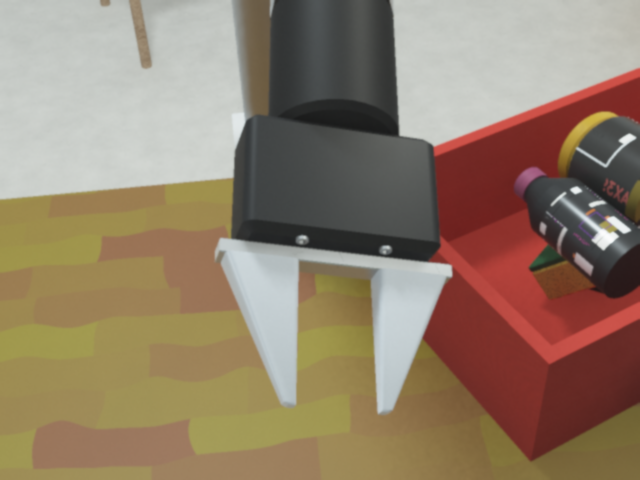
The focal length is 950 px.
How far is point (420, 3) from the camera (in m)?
2.65
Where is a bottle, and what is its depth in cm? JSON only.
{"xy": [583, 230], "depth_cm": 76.7}
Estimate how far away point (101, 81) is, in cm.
241.5
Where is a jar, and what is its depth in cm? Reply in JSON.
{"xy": [606, 160], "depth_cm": 81.0}
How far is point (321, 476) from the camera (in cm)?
75.8
